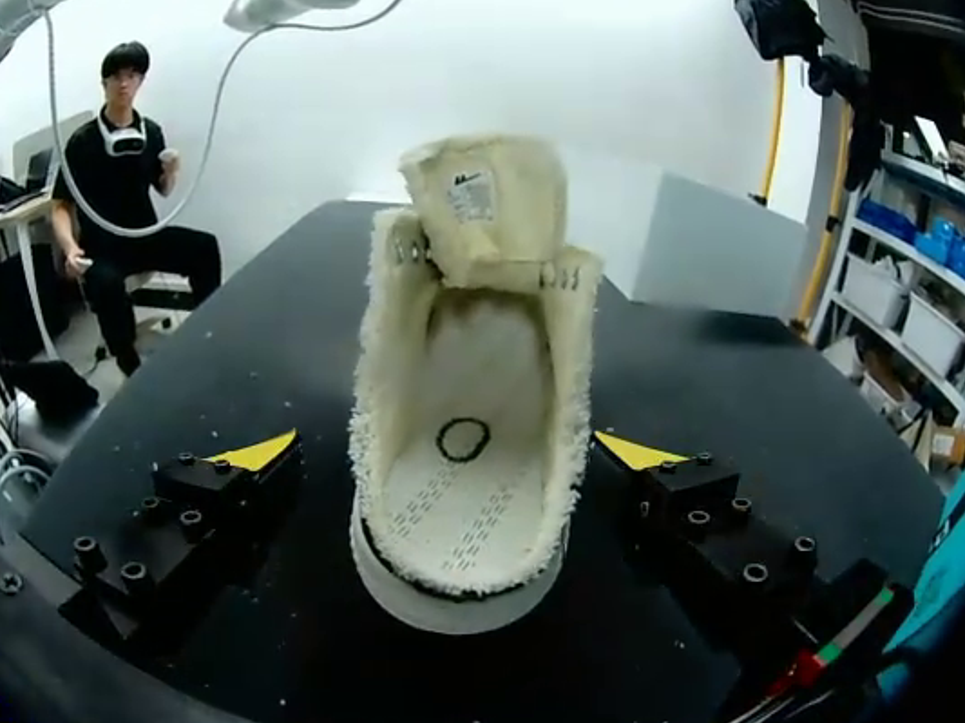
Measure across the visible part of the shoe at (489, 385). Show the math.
Actual size ~ 8.0 cm
Edges: (354, 377), (589, 391)
Size in pixels = sqrt((589 - 354)**2 + (391 - 377)**2) = 235 px
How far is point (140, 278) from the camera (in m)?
1.140
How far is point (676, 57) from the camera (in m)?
1.108
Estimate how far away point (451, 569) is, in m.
0.107
